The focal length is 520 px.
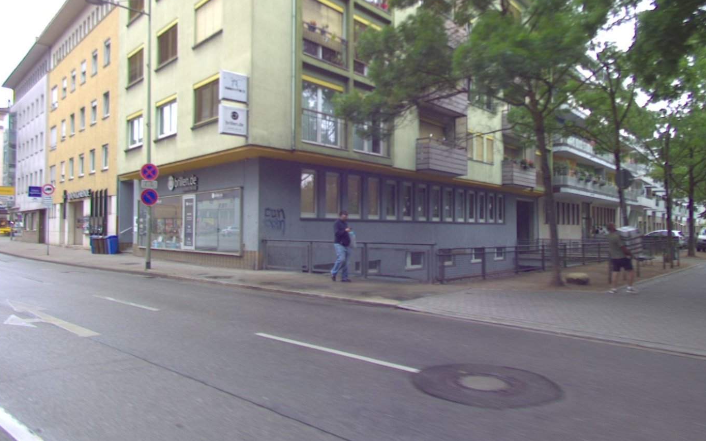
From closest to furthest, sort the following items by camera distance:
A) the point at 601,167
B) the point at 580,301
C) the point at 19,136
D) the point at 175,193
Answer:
the point at 580,301
the point at 175,193
the point at 601,167
the point at 19,136

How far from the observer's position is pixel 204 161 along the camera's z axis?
18.1 metres

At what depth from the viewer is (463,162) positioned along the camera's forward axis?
79.6 feet

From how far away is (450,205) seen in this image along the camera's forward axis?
1068 inches

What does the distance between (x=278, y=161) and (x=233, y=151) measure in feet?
6.05

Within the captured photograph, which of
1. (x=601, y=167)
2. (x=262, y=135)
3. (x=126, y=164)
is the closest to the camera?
(x=262, y=135)

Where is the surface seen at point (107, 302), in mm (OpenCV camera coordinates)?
(-4996, 1616, 10561)

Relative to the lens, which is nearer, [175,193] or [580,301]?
[580,301]

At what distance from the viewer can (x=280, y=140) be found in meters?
16.2

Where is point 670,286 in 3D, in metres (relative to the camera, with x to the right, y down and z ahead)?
(8.57, 1.75, 13.90)

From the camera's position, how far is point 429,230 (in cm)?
2508

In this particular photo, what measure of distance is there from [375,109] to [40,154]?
38.8m

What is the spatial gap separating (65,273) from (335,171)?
10.2m

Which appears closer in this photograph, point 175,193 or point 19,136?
point 175,193

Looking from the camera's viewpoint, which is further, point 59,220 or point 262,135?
point 59,220

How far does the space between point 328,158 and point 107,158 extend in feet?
55.4

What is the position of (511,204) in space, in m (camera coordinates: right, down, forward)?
(10.14, -1.01, 32.91)

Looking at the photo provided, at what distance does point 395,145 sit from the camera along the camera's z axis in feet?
69.6

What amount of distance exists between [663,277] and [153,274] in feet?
55.1

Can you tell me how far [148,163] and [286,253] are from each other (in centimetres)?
790

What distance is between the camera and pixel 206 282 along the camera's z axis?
13.9 metres

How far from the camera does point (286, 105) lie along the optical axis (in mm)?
16469

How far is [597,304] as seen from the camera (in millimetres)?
10147
